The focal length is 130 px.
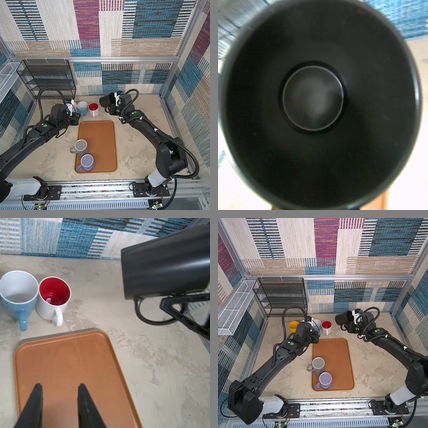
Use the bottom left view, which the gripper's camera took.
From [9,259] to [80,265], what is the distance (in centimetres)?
25.5

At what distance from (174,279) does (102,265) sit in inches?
16.27

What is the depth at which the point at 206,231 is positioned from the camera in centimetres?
19.0

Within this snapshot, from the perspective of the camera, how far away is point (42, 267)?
0.405 m

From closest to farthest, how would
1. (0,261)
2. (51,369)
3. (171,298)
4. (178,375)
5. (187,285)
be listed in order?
(187,285) → (171,298) → (51,369) → (0,261) → (178,375)

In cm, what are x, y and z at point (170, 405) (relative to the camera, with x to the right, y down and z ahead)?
(17.2, 21.4, 45.3)

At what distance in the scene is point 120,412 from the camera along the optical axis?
35.7 cm

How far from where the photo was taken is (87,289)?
18.42 inches

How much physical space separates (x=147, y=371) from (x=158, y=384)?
4.5cm

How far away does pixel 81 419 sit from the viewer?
74 mm

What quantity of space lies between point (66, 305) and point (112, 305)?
0.739 ft

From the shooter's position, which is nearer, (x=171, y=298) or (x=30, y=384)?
(x=171, y=298)

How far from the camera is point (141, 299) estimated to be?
0.234 meters

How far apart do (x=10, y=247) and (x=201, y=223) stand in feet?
2.473

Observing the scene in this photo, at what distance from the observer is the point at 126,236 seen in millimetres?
571

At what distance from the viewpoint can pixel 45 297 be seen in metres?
0.345

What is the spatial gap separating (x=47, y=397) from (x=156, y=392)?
312 mm

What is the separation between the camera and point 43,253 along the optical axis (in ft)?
1.449

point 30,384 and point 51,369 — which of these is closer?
point 30,384

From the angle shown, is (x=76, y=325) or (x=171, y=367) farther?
(x=171, y=367)

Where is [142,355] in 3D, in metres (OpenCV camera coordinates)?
(0.109, 0.095, 0.474)

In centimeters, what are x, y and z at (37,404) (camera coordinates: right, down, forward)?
(-3.6, 4.2, 6.6)

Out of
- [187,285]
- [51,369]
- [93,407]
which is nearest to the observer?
[93,407]
